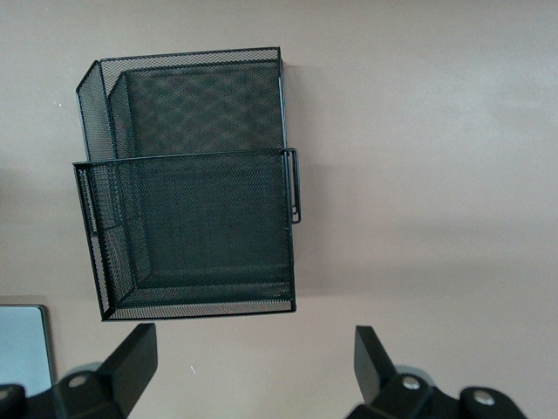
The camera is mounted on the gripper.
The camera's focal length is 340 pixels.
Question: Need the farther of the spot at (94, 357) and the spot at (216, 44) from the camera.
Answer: spot at (94, 357)

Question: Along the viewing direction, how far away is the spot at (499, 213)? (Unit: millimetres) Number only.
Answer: 535

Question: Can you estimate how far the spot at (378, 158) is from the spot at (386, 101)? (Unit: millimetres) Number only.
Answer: 86

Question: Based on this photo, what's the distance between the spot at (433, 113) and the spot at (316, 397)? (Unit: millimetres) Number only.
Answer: 521

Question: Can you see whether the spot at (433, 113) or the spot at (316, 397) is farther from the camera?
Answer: spot at (316, 397)

